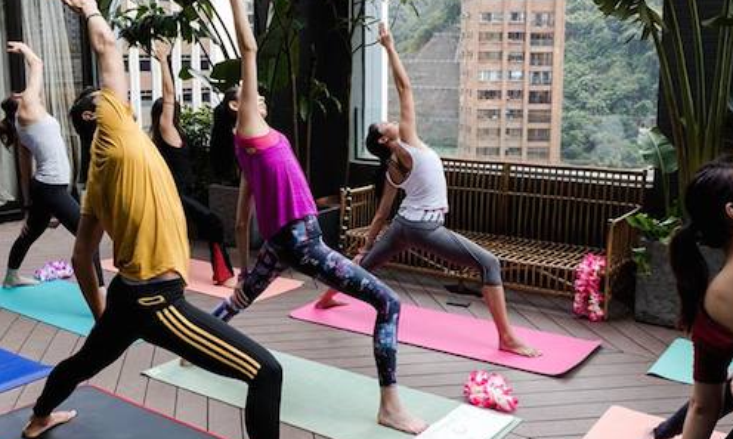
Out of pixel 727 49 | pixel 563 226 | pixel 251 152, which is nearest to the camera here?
pixel 251 152

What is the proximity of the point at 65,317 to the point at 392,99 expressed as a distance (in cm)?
327

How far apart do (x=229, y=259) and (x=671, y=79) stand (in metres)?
3.39

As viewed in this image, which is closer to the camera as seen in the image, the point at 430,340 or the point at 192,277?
the point at 430,340

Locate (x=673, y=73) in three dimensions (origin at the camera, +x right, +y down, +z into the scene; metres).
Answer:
(1.96, -0.94, 5.52)

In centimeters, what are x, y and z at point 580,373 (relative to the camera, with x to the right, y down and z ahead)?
(108, 78, 435)

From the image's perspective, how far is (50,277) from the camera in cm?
609

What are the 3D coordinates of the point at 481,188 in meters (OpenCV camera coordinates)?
(0.84, -0.23, 6.29)

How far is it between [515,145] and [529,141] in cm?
12

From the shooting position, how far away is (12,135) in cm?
586

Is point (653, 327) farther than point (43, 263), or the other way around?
point (43, 263)

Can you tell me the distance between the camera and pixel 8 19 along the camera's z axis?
7.80m

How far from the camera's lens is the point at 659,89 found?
18.5ft

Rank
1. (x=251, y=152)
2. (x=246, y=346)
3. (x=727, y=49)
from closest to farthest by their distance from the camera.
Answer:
1. (x=246, y=346)
2. (x=251, y=152)
3. (x=727, y=49)

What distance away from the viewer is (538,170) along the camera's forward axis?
613cm

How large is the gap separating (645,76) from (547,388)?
2713 millimetres

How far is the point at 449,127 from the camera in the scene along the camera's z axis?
6.74 metres

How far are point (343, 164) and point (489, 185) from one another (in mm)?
1462

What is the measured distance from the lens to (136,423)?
3.64 m

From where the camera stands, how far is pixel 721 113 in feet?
15.7

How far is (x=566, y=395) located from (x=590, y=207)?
6.89 ft

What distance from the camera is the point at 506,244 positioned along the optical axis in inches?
236

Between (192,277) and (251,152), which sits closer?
(251,152)
